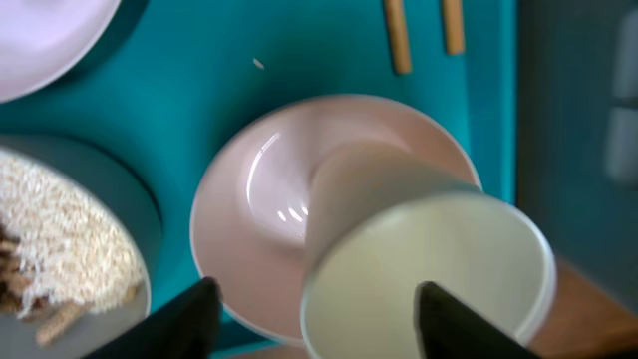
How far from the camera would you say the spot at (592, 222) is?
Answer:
approx. 13.8 cm
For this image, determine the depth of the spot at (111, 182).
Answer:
approx. 13.7 cm
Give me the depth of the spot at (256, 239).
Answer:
approx. 17.5 cm
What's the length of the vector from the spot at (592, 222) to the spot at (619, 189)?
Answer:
approx. 2.3 cm
